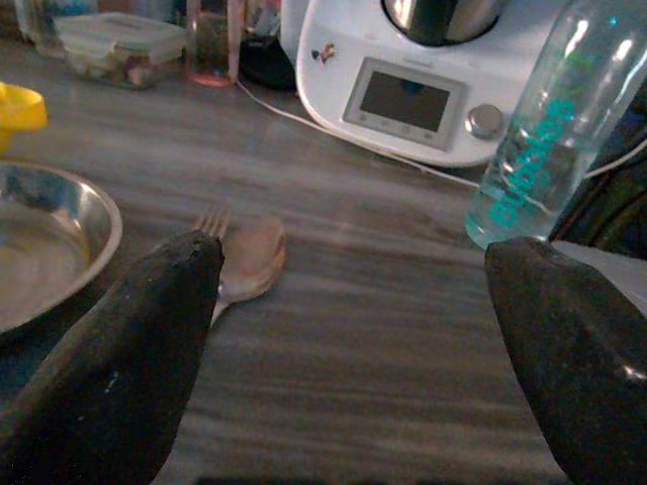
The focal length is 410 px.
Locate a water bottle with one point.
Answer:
[551,127]

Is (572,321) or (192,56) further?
(192,56)

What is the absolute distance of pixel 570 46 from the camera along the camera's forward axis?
0.869 ft

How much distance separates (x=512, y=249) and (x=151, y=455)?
0.082 m

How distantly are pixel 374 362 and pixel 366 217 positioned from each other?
0.495 feet

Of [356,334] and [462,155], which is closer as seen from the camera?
[356,334]

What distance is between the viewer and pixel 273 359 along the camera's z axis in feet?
0.673

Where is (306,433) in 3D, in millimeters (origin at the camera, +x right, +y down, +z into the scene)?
(-6, 87, 176)

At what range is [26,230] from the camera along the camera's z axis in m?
0.228

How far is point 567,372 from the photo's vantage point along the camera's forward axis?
0.224ft

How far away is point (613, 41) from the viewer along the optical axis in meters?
0.254

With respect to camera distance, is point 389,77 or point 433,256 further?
point 389,77

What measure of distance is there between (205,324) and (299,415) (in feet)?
0.374

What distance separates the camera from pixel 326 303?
0.246m

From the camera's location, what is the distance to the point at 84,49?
45.3 cm

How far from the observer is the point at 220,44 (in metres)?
0.566

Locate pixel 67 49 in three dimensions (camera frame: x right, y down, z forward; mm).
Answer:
(-280, -203, 455)

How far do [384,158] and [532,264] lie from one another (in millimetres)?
392
